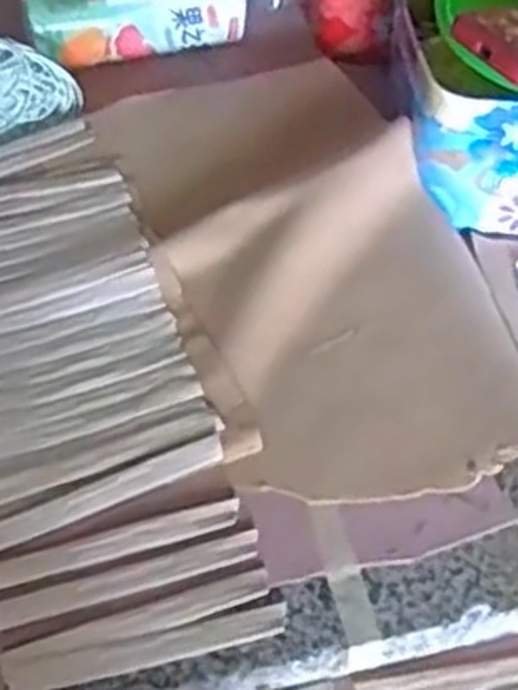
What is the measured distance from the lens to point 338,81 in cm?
70.5

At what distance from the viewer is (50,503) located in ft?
1.568

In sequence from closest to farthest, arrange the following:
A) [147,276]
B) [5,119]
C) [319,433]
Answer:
[319,433]
[147,276]
[5,119]

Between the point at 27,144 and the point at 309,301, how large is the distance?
0.751 feet

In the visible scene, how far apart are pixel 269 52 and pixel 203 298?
29.7 cm

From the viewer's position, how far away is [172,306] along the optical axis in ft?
1.824

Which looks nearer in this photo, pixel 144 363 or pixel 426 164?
pixel 144 363

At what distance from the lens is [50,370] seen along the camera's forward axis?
0.532 m

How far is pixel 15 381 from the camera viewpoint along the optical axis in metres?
0.527

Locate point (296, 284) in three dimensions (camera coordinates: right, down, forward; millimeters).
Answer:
(21, -33, 558)

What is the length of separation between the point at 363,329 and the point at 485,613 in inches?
6.39

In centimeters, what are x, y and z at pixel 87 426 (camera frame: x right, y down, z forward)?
(-8.4, 4.0, 50.8)

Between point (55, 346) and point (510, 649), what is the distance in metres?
0.268

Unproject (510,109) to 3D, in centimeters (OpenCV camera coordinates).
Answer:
(14.2, -13.3, 57.3)

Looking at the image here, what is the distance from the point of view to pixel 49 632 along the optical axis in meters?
0.444

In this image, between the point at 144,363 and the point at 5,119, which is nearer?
the point at 144,363

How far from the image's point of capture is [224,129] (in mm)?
670

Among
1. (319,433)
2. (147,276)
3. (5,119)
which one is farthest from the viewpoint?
(5,119)

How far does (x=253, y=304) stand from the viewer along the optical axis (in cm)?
55.0

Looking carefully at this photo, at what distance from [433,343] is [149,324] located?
0.152 m

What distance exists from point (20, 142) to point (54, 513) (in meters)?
0.282

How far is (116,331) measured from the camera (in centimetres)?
54.8
